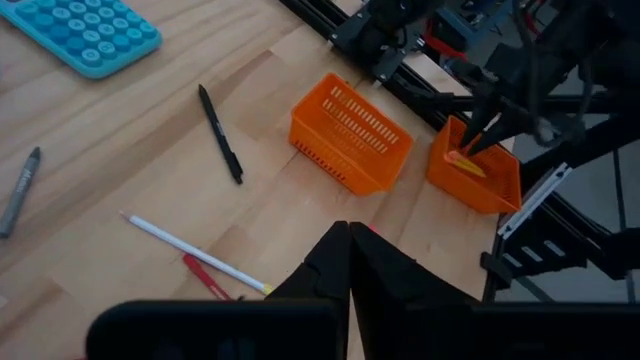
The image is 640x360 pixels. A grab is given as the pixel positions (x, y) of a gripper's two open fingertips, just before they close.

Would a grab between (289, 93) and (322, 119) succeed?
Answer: Yes

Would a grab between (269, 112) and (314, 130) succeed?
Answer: Yes

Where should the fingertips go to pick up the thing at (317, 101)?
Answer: [[293, 89], [323, 120]]

